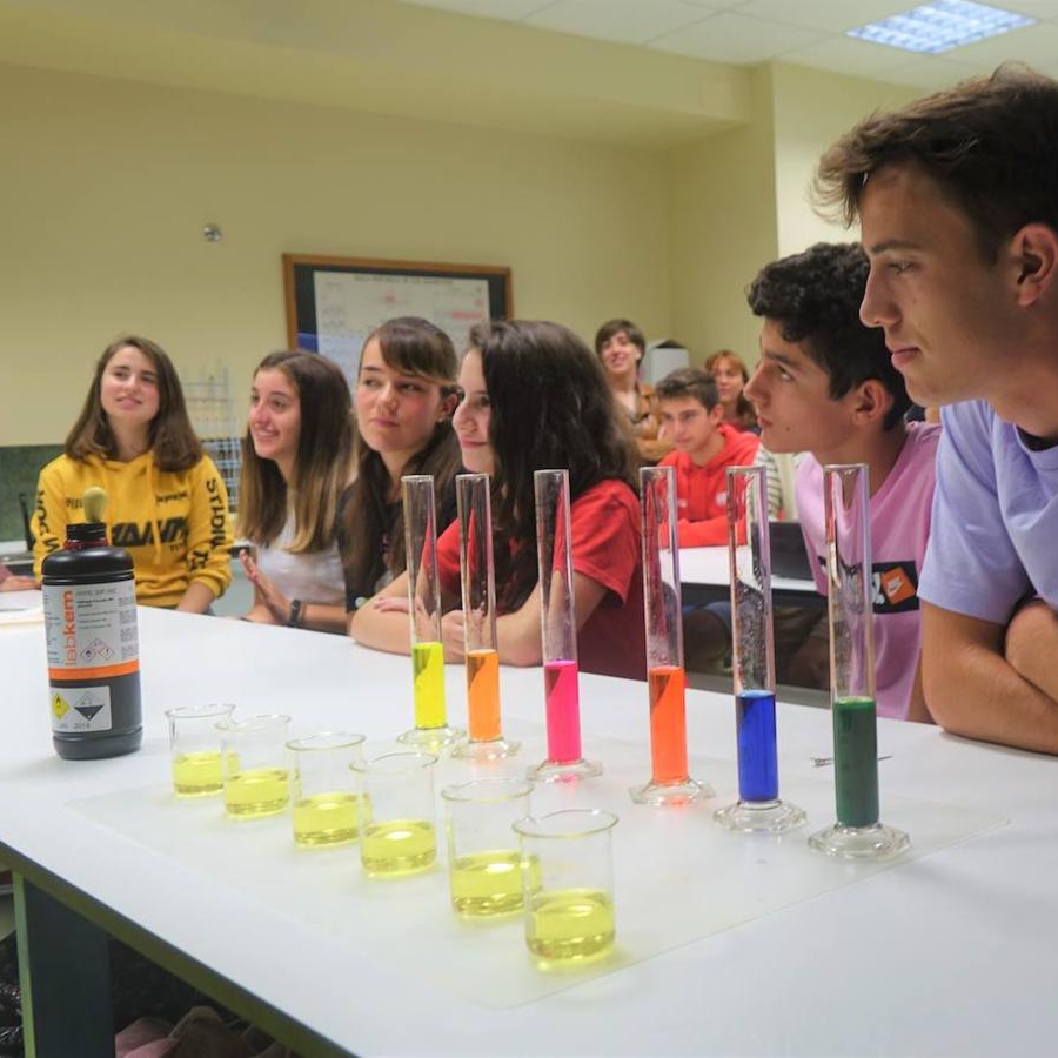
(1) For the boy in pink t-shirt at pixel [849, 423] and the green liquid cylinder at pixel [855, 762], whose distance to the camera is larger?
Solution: boy in pink t-shirt
